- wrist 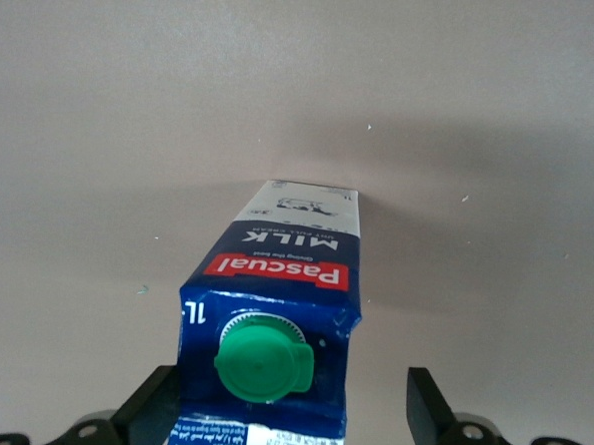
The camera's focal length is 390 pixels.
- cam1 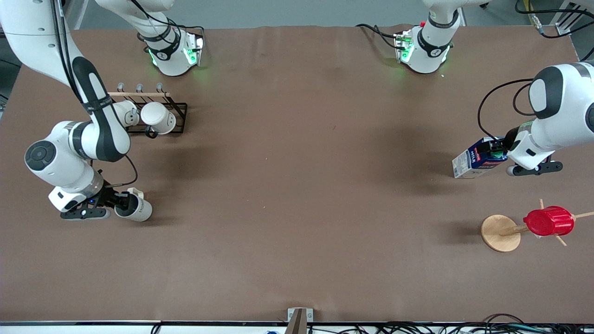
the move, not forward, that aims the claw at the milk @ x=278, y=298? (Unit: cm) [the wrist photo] 0.4 cm to the left and 4.3 cm up in the tool frame.
